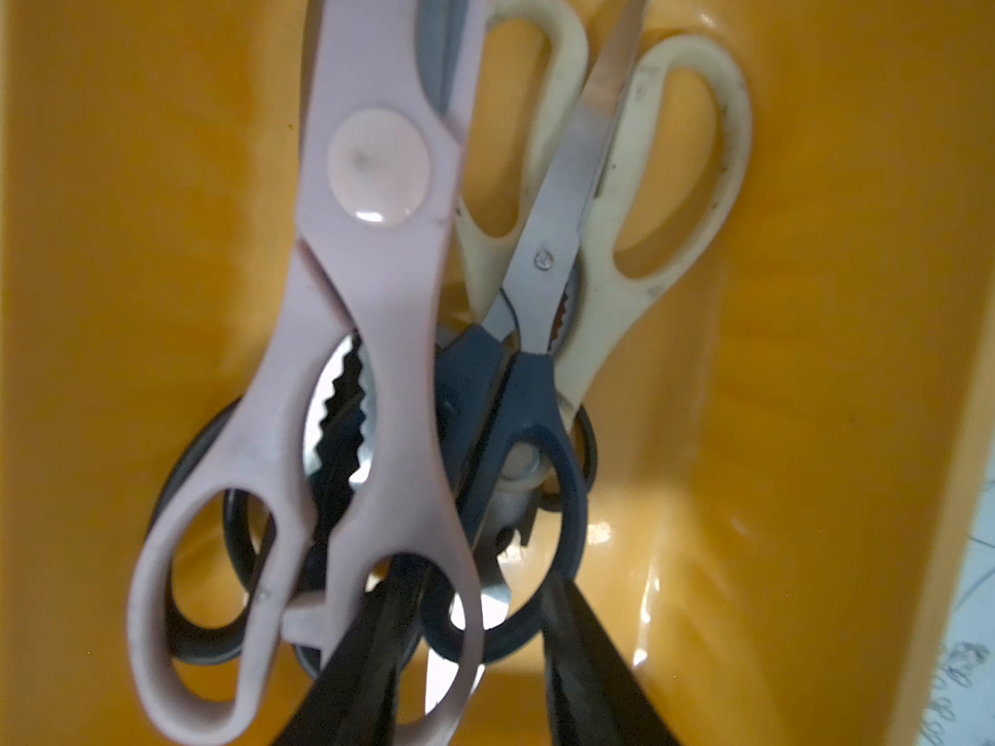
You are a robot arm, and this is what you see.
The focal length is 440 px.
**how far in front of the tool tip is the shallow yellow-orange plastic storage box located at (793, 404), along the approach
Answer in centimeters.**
2.4

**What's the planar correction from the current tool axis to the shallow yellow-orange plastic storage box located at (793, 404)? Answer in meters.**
0.073 right / 0.032 up

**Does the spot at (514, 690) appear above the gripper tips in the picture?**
no

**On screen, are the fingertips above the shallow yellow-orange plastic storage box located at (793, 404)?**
no

